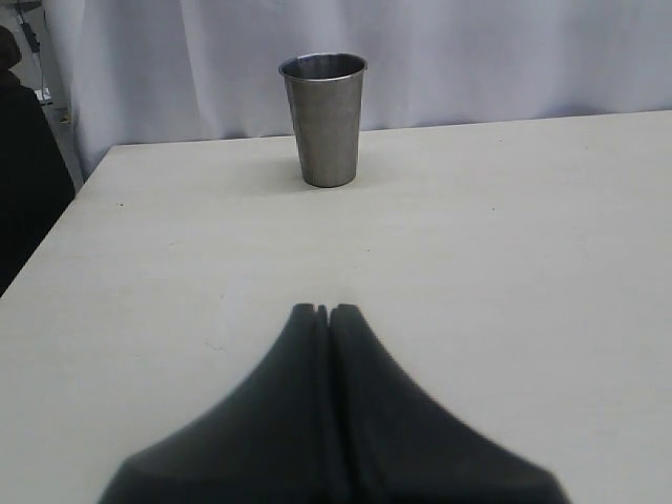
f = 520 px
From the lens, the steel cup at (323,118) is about 51 cm away.
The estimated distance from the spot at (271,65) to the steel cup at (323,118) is 17 cm.
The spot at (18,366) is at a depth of 37 cm.
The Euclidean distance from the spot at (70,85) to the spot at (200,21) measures 18 cm.
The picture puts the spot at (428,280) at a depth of 42 cm.
